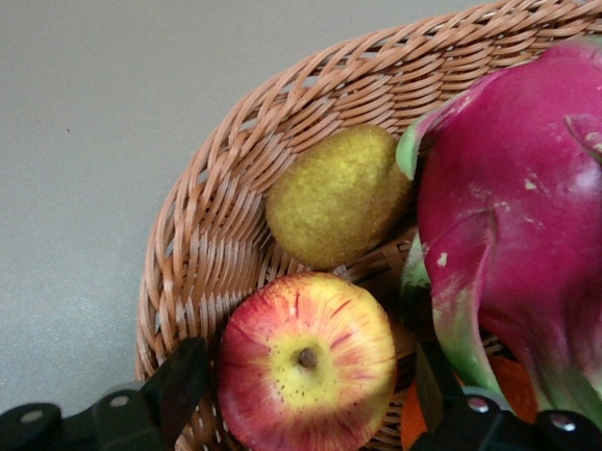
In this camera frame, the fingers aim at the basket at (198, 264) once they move up.
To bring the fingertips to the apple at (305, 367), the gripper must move 0.0 centimetres left, 1.1 centimetres up and 2.2 centimetres back.
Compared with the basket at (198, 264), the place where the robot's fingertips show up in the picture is lower.
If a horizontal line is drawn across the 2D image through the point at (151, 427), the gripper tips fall above it.
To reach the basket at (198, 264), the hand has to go left.
